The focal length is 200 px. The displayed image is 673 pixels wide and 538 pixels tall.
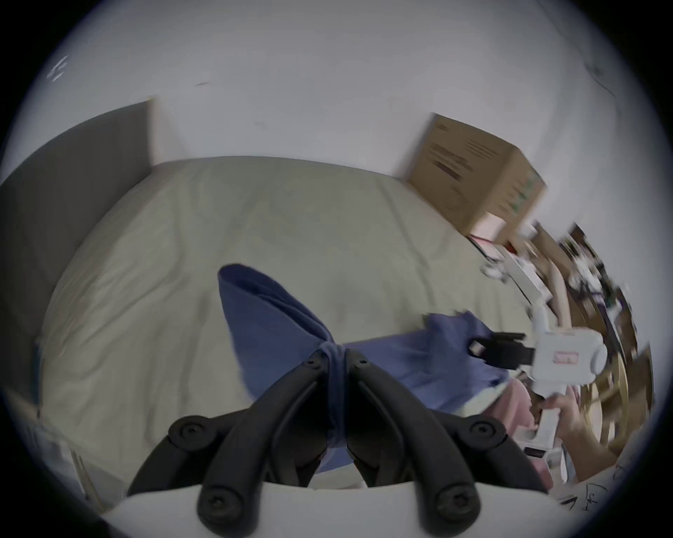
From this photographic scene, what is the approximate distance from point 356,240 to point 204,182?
60.2 centimetres

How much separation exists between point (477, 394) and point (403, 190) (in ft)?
3.25

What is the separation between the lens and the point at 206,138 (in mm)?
704

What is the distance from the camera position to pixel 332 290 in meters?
0.39

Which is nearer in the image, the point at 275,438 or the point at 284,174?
the point at 275,438

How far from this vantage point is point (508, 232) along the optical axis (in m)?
0.88

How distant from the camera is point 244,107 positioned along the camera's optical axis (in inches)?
26.01

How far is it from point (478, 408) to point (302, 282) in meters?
0.45

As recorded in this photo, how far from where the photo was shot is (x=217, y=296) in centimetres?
31.3

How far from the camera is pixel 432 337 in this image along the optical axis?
0.35 metres

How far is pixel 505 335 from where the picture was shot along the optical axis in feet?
0.80

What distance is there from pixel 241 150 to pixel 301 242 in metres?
0.75

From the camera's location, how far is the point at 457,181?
2.619ft

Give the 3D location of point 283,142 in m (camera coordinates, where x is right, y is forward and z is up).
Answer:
(-0.268, 0.853, 0.647)

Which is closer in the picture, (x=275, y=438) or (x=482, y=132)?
(x=275, y=438)

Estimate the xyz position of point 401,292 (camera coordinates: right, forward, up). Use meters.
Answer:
(0.146, 0.433, -0.050)

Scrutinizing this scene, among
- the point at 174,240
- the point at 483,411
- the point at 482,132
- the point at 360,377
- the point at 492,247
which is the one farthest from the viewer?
the point at 492,247

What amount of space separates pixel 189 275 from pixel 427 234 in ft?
2.38

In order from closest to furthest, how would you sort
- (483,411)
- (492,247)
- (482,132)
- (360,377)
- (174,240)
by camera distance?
(360,377), (483,411), (174,240), (482,132), (492,247)

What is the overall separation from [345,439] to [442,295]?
18.15 inches

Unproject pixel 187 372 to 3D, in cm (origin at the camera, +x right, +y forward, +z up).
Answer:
(-21.7, 21.0, -14.8)

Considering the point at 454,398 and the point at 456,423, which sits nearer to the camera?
the point at 456,423

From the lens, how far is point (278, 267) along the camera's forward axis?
15.67 inches
